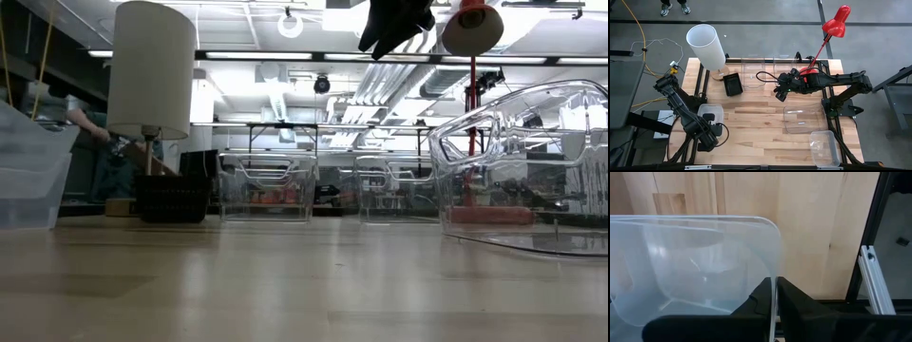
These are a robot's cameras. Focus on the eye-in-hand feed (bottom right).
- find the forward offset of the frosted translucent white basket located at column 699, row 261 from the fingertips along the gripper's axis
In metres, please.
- 0.123 metres ahead.
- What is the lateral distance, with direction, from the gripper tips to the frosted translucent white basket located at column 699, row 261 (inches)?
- About 4.2 inches left, I think.
